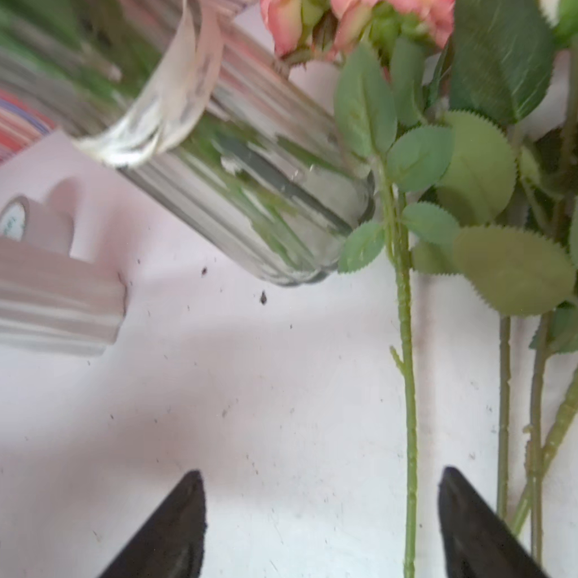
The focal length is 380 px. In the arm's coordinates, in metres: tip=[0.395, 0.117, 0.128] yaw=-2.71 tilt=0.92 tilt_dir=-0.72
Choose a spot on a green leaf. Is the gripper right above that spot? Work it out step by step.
Green leaf: at (503, 39)
Where the gripper would land: (438, 456)
Gap right in the image ≈ 0.058 m
Gap up in the image ≈ 0.148 m
Image right, in the arm's axes = (cos(yaw), sin(yaw)) = (cos(-2.71), sin(-2.71)) = (-0.908, -0.418)
Image up, in the arm's axes = (-sin(yaw), cos(yaw)) = (0.418, -0.908)
Move = gap right · image right + gap up · image up = 0.058 · (-0.908, -0.418) + 0.148 · (0.418, -0.908) = (0.009, -0.159) m
Goal = tip + move = (0.395, 0.117) + (0.009, -0.159) = (0.404, -0.042) m
Length of the move = √(0.009² + (-0.159)²) = 0.159 m
Lined up (within 0.02 m)? 0.159 ≥ 0.02, so no
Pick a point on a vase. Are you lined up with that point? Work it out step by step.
Vase: at (62, 18)
Where the gripper would land: (438, 456)
Gap right in the image ≈ -0.053 m
Gap up in the image ≈ 0.115 m
Image right, in the arm's axes = (cos(yaw), sin(yaw)) = (cos(-2.71), sin(-2.71)) = (-0.908, -0.418)
Image up, in the arm's axes = (-sin(yaw), cos(yaw)) = (0.418, -0.908)
Move = gap right · image right + gap up · image up = -0.053 · (-0.908, -0.418) + 0.115 · (0.418, -0.908) = (0.096, -0.082) m
Goal = tip + move = (0.395, 0.117) + (0.096, -0.082) = (0.491, 0.035) m
Length of the move = √(0.096² + (-0.082)²) = 0.126 m
Lined up (within 0.02 m)? 0.126 ≥ 0.02, so no
